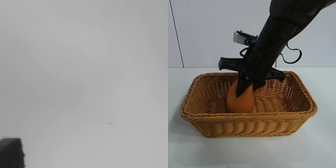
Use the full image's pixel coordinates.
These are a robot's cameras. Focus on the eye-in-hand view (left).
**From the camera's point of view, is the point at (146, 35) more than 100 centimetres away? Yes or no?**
No.

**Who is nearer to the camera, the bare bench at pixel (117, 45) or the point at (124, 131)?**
point at (124, 131)

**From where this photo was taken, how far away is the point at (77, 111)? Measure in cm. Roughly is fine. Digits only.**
44

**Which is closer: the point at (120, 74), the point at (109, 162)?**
point at (109, 162)

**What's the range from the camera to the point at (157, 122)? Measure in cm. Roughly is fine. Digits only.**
42

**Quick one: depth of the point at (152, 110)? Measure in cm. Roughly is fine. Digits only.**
43

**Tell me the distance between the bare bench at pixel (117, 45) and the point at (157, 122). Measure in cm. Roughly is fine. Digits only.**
12

